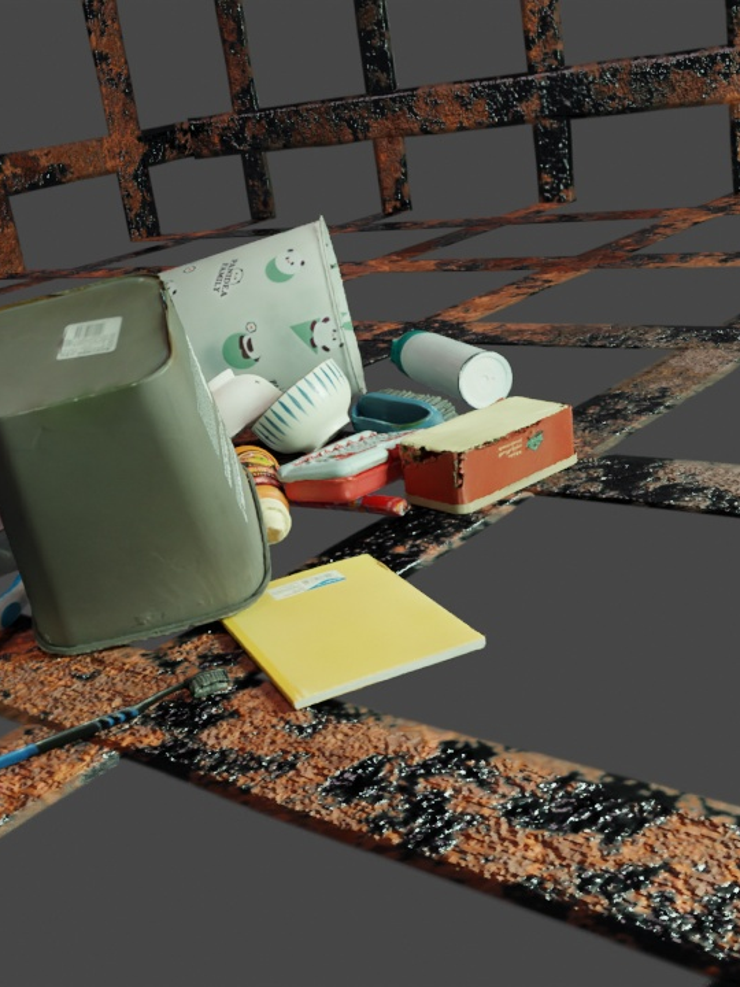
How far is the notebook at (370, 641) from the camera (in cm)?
93.7
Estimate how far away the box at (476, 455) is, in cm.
118.5
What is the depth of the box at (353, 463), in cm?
120.2
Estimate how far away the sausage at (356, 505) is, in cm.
117.8
